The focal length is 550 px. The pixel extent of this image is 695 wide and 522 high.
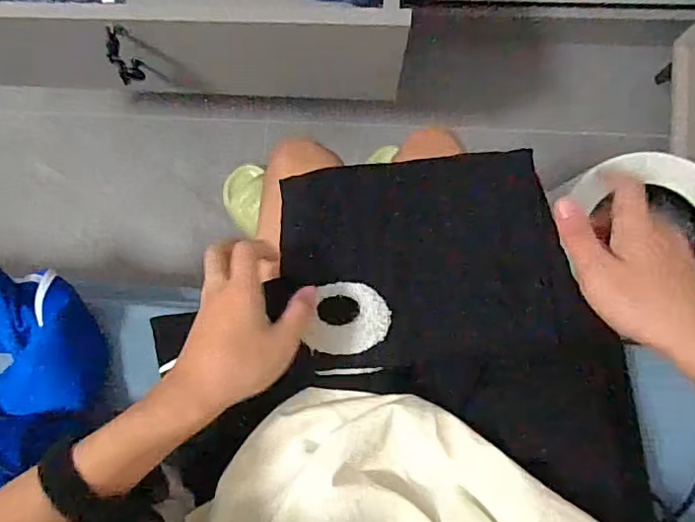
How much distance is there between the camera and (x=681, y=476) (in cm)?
53.5

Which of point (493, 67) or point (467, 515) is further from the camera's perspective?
point (493, 67)

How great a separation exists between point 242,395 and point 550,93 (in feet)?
3.200

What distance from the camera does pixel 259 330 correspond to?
381mm

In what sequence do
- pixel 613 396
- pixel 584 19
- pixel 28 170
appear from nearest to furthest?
pixel 613 396
pixel 584 19
pixel 28 170

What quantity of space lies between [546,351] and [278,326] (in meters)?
0.274

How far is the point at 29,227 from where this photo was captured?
3.947 feet

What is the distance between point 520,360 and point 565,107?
29.38 inches

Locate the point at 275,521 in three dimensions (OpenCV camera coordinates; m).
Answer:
(-0.057, 0.203, 0.418)

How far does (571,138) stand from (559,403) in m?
0.748

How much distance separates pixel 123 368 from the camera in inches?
21.51

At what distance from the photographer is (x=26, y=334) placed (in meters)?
0.520

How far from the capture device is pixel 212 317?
0.385 m

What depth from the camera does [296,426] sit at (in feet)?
1.447

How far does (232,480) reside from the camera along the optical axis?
442 millimetres

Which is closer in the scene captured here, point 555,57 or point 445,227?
point 445,227

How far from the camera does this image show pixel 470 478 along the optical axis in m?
0.417

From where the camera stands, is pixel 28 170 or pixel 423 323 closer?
pixel 423 323

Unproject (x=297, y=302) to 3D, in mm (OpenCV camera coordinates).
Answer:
(-38, 31, 404)

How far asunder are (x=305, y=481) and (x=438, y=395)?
16.4 centimetres

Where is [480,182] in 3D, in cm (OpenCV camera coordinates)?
(12.0, -7.1, 52.8)

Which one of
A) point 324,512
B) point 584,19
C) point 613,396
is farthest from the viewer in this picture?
point 584,19

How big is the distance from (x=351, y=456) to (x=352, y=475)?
13 millimetres
